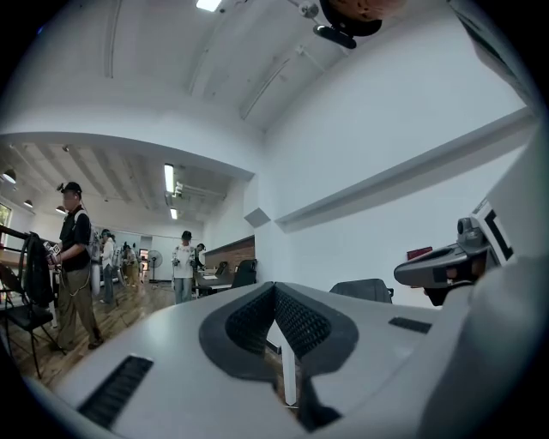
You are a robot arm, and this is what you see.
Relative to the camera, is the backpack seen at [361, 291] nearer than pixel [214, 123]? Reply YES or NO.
YES.
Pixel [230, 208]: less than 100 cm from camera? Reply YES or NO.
NO.
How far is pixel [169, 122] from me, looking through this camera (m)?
About 1.053 m.
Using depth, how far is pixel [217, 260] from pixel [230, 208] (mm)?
About 1772 mm.
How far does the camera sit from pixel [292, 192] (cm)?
About 128.7 cm.
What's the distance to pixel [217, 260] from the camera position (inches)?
About 143.1 in.
